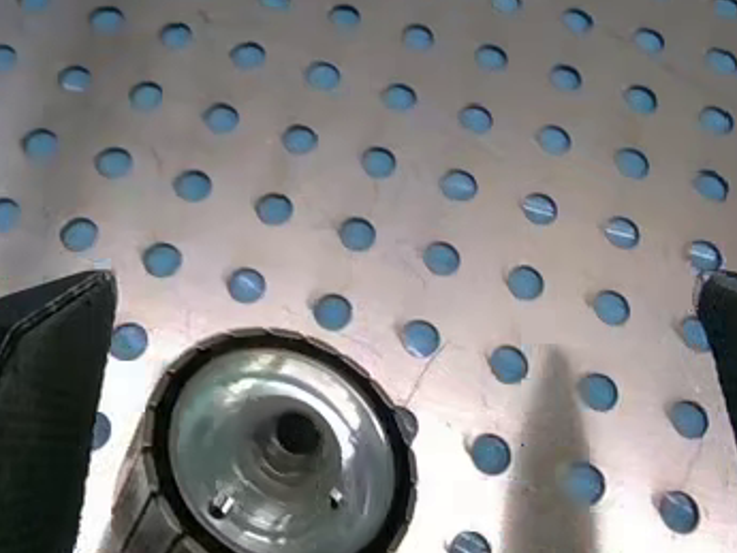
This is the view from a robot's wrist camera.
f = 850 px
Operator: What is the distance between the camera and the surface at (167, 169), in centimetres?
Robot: The camera is 15.2 centimetres from the surface at (167, 169).
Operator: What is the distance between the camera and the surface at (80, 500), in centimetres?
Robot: The camera is 8.7 centimetres from the surface at (80, 500).
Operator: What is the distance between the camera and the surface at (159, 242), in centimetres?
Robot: The camera is 14.7 centimetres from the surface at (159, 242).
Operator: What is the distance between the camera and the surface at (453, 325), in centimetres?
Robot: The camera is 14.8 centimetres from the surface at (453, 325).
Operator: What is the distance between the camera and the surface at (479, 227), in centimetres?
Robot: The camera is 15.6 centimetres from the surface at (479, 227).
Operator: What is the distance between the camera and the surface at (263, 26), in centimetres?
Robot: The camera is 16.8 centimetres from the surface at (263, 26).
